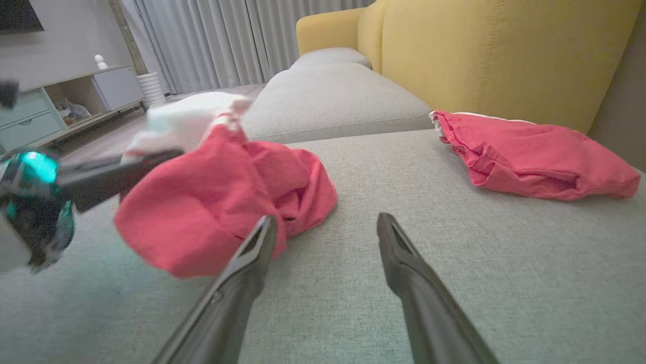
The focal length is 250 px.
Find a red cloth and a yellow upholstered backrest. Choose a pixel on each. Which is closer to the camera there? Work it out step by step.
Red cloth: pixel (192, 210), depth ≈ 15.9 cm
Yellow upholstered backrest: pixel (505, 58), depth ≈ 46.9 cm
Depths: 15.9 < 46.9
Closer: red cloth
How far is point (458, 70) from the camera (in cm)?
56.3
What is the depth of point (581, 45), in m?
0.439
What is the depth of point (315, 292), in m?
0.177
